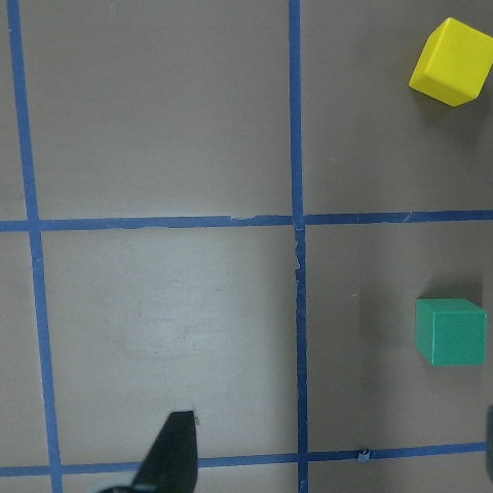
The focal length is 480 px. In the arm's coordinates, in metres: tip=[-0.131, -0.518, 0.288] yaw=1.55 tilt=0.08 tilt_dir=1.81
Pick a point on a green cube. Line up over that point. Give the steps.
Green cube: at (452, 326)
Going straight down, the gripper lands at: (292, 280)
Offset right in the picture ~ 0.137 m
Offset up in the picture ~ -0.037 m
Picture right, in the arm's axes = (cos(yaw), sin(yaw)) = (cos(1.55), sin(1.55)) = (0.021, 1.000)
Picture up, in the arm's axes = (-sin(yaw), cos(yaw)) = (-1.000, 0.021)
Move = offset right * picture right + offset up * picture up = 0.137 * (0.021, 1.000) + (-0.037) * (-1.000, 0.021) = (0.040, 0.136) m
Target = tip + move = (-0.131, -0.518) + (0.040, 0.136) = (-0.091, -0.382) m
Distance to move = sqrt(0.040**2 + 0.136**2) = 0.142 m
Lined up before the move (within 0.02 m)? 0.142 >= 0.02, so no
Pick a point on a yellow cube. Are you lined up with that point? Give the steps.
Yellow cube: at (458, 53)
Going straight down, the gripper lands at: (292, 280)
Offset right in the picture ~ 0.137 m
Offset up in the picture ~ 0.191 m
Picture right, in the arm's axes = (cos(yaw), sin(yaw)) = (cos(1.55), sin(1.55)) = (0.021, 1.000)
Picture up, in the arm's axes = (-sin(yaw), cos(yaw)) = (-1.000, 0.021)
Move = offset right * picture right + offset up * picture up = 0.137 * (0.021, 1.000) + 0.191 * (-1.000, 0.021) = (-0.188, 0.141) m
Target = tip + move = (-0.131, -0.518) + (-0.188, 0.141) = (-0.319, -0.377) m
Distance to move = sqrt((-0.188)**2 + 0.141**2) = 0.235 m
Lined up (within 0.02 m)? 0.235 >= 0.02, so no
